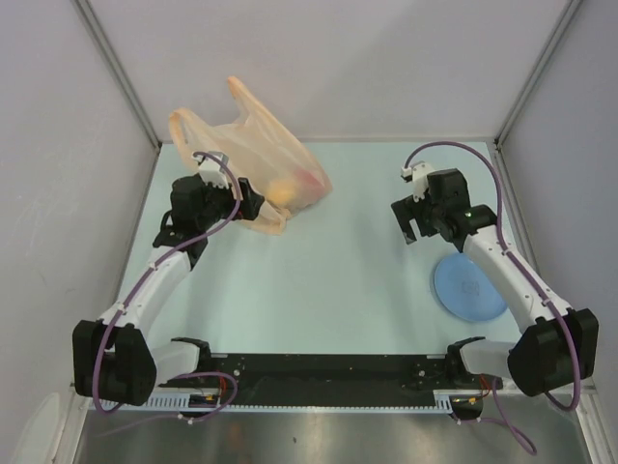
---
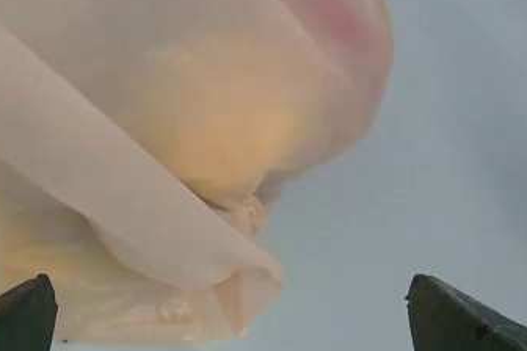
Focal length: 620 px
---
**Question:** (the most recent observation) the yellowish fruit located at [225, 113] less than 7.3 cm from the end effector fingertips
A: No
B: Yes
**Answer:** A

